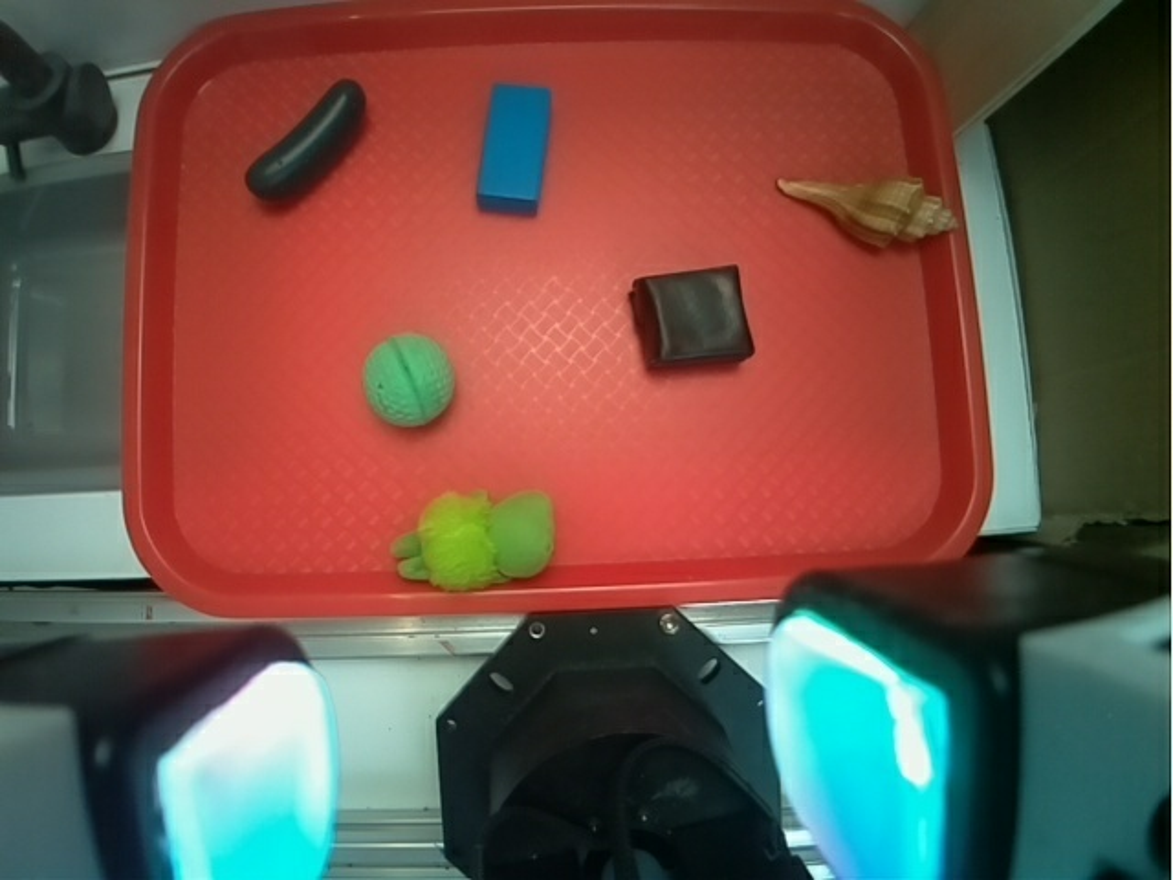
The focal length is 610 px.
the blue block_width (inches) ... 1
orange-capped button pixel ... no orange-capped button in this image
